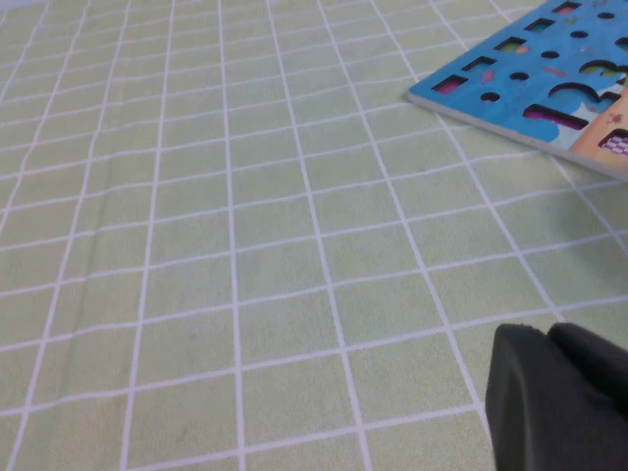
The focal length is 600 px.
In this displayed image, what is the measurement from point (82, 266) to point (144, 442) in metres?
0.156

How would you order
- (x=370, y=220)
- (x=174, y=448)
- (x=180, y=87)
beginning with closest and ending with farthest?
1. (x=174, y=448)
2. (x=370, y=220)
3. (x=180, y=87)

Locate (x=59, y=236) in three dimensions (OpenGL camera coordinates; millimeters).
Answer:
(-185, 3, -435)

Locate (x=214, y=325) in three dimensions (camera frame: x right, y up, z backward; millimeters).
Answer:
(-59, -49, -347)

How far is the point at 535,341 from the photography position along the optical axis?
4.04 inches

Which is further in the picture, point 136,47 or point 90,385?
point 136,47

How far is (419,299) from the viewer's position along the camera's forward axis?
1.099 ft

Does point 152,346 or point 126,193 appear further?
point 126,193

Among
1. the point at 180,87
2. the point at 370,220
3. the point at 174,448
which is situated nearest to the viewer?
the point at 174,448

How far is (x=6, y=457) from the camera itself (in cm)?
30.0

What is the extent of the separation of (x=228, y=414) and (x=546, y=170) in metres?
0.257

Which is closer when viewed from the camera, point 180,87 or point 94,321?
point 94,321

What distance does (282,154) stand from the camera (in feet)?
1.545

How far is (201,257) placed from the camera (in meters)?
0.393

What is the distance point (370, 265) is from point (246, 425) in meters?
0.123

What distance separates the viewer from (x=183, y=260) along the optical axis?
1.294 feet

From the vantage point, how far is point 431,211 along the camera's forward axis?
39.1 centimetres

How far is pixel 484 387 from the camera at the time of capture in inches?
11.31

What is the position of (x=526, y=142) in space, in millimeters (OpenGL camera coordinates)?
(146, 69, -416)

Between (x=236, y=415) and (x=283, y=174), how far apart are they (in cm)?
20.7

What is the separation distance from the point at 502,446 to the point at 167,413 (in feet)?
0.757

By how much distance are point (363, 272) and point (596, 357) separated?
0.263 m

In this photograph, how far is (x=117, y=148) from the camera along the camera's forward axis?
0.516 metres
